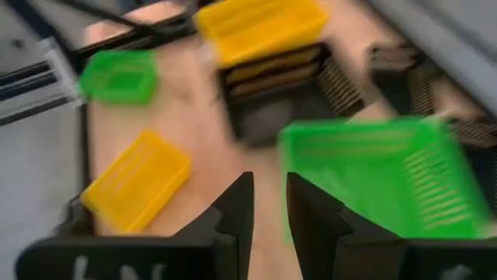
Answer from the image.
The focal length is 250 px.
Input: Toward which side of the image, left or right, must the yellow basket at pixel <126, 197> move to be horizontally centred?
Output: Right.
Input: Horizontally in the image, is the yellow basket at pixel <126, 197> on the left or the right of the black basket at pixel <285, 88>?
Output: Left.
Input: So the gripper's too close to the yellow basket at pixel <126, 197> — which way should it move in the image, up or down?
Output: Up.
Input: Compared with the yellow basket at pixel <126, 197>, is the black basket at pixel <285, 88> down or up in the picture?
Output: Up.
